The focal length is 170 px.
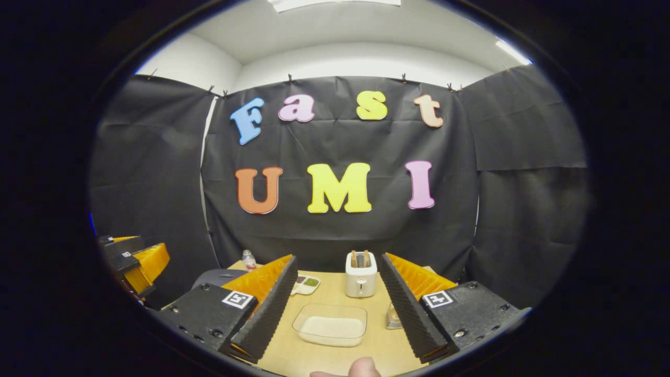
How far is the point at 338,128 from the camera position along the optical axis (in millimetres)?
962

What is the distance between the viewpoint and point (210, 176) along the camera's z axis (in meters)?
0.836

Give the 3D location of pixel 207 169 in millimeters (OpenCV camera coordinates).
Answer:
(-813, -166, 825)

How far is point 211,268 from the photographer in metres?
0.760

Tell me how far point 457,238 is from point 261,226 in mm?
1257

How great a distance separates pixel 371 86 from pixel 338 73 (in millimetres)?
320

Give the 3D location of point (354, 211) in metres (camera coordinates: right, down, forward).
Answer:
(0.101, 0.119, 0.931)

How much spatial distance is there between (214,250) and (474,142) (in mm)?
2086

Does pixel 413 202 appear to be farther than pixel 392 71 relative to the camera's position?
No

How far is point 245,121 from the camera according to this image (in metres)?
0.915

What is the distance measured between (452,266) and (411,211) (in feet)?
1.908

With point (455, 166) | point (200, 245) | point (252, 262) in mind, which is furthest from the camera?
point (455, 166)

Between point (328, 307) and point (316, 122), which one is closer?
point (328, 307)

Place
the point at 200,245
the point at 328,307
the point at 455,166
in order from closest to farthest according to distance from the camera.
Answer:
the point at 328,307 → the point at 200,245 → the point at 455,166

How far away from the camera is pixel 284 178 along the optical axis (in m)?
0.940

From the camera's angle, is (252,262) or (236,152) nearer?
(252,262)

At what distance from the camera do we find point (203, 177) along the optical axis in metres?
0.818

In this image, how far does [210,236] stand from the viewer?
0.869 meters

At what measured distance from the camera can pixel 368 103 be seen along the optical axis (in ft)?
3.191

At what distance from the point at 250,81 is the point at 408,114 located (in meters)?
1.255

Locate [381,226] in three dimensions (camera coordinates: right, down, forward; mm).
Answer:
(257, 217, 905)

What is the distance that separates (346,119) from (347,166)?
13.79 inches

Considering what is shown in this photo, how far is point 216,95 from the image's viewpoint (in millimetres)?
805
